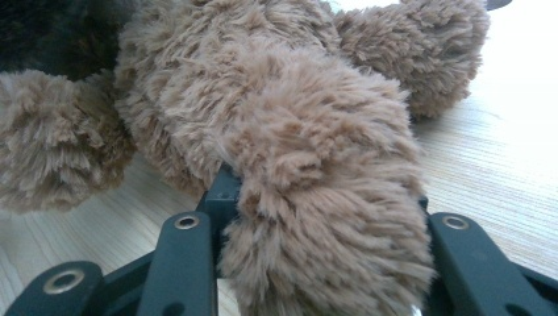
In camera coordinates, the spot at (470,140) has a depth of 7 inches.
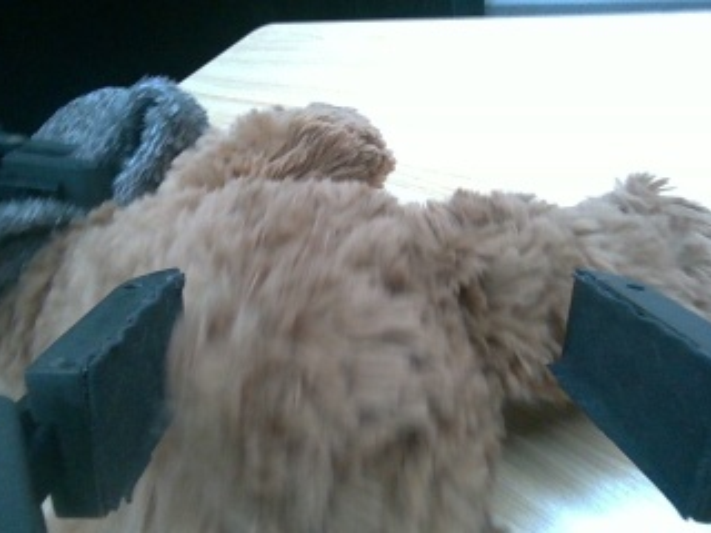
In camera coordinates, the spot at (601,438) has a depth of 7 inches.
